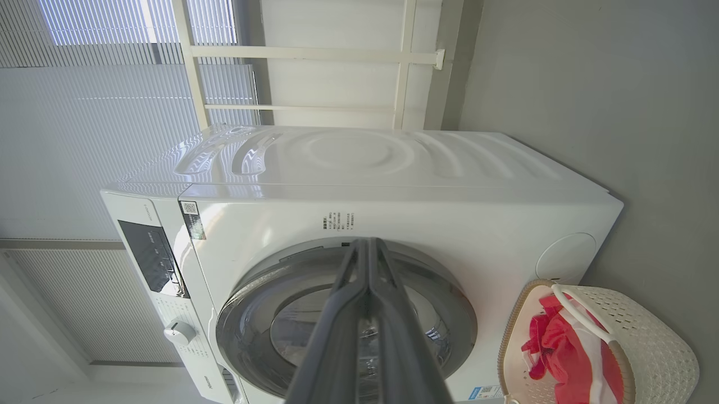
Depth order question: does the door seen at (247, 292) come after the point at (85, 270) going away from the camera? Reply YES or NO. NO
Say the depth of the point at (64, 110). about 1004 millimeters
Estimate the camera's range to the point at (362, 48). about 945 millimeters
Compute the norm of the vector from the point at (262, 169) to the door seen at (247, 292). about 194 millimeters
For the point at (262, 169) and the point at (186, 118), which is farther from the camera? the point at (186, 118)
Report the depth value at the point at (483, 104). about 818 millimeters
